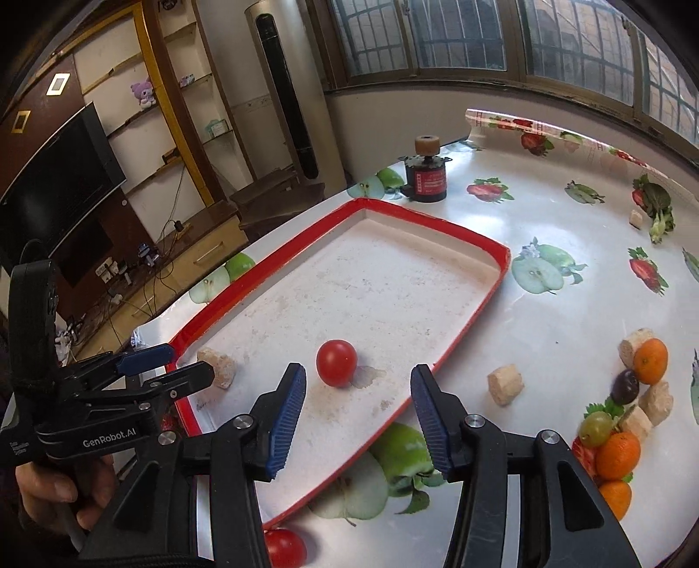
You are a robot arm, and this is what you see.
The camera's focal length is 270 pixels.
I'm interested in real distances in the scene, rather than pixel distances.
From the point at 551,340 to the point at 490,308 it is 6 cm.
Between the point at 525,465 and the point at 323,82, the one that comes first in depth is the point at 525,465.
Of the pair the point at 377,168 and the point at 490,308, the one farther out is the point at 377,168.
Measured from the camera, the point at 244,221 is 110 cm away.
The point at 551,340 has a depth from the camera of 18 cm.
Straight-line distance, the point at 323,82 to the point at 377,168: 82 cm.
